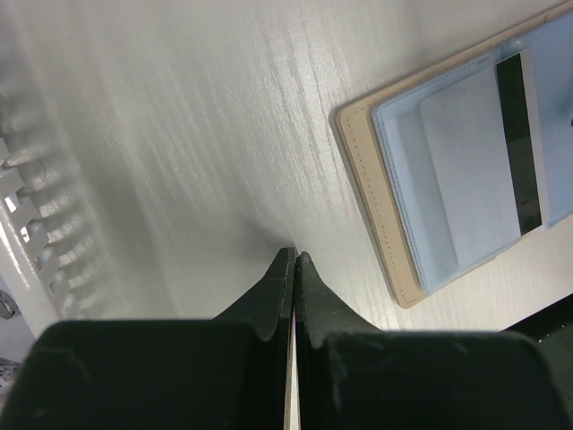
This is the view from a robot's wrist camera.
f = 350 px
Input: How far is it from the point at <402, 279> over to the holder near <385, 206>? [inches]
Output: About 1.7 inches.
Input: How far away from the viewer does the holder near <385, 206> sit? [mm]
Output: About 153 millimeters.
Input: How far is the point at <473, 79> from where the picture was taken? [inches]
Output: About 5.8 inches.
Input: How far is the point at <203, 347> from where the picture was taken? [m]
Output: About 0.032 meters.
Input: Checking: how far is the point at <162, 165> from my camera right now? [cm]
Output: About 12.6 centimeters.
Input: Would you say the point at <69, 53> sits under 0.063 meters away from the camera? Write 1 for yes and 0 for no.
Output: 0
